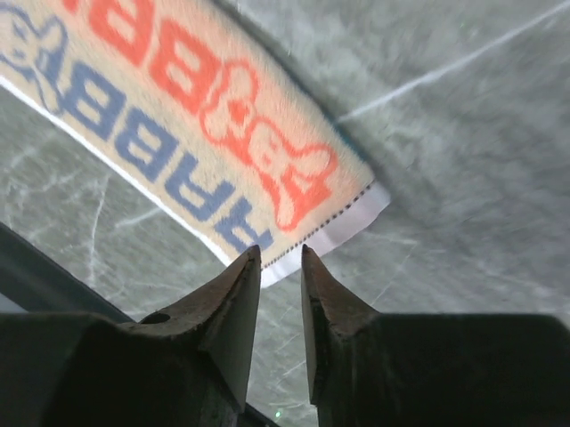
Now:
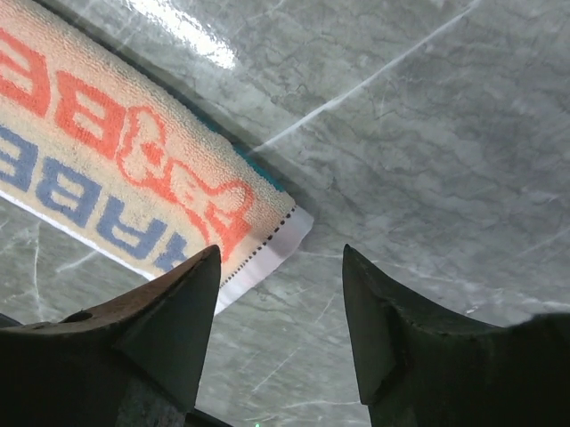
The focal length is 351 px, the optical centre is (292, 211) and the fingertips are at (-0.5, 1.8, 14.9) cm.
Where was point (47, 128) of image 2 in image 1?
[139, 78]
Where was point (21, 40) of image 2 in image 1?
out of view
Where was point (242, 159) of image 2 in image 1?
[329, 125]
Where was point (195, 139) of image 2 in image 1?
[287, 97]
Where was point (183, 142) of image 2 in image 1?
[276, 99]
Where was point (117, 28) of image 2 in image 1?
out of view
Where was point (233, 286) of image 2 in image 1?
[293, 256]
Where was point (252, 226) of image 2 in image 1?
[332, 192]
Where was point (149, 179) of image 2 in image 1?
[228, 138]
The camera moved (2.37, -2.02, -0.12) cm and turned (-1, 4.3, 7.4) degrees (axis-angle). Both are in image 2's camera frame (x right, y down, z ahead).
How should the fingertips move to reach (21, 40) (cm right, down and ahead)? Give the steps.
In image 1: out of view, so can't triangulate
Depth by eye: about 15.8 cm
Right of the camera = (x - centre x) * depth / focal length = (21 - 292) * 15.8 / 351 = -12.2 cm
Down from the camera = (y - centre y) * depth / focal length = (40 - 211) * 15.8 / 351 = -7.7 cm
From the fingertips = (right, down, depth) - fingertips = (-12.2, -7.7, 15.8) - (-0.5, 1.8, 14.9) = (-11.7, -9.5, 0.9) cm
Would closing now pinch that exact spot? no
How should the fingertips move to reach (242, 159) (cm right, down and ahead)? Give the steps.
In image 1: (329, 125)
Lens distortion: small
Without the rotation = (329, 125) rotated by (1, -4.3, -7.4) degrees = (291, 116)
Shift in x = 291 - 242 = 49 px
Pixels from centre = 291 - 292 = -1 px
Depth = (focal length * move right - pixels from centre * move ahead) / shift = (351 * 2.37 - (-1) * (-0.12)) / 49 = (831.87 - 0.12) / 49 = 831.75 / 49 = 17.0 cm
Right of the camera = (x - centre x) * depth / focal length = (242 - 292) * 17.0 / 351 = -2.4 cm
Down from the camera = (y - centre y) * depth / focal length = (159 - 211) * 17.0 / 351 = -2.5 cm
From the fingertips = (right, down, depth) - fingertips = (-2.4, -2.5, 17.0) - (-0.5, 1.8, 14.9) = (-1.9, -4.3, 2.1) cm
Would closing now pinch that exact spot? no
